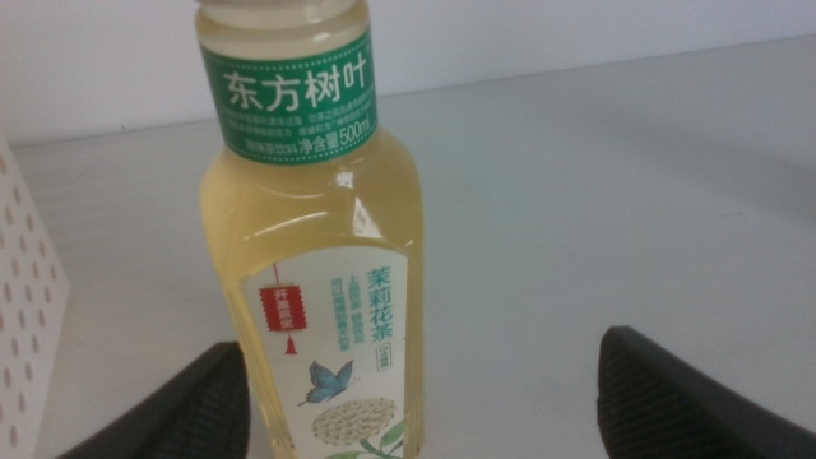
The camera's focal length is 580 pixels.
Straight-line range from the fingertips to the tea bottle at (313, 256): 4.5 cm.
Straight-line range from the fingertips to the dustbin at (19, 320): 20.6 cm.
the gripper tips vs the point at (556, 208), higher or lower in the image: Lower.
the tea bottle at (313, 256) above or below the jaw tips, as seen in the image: Above.
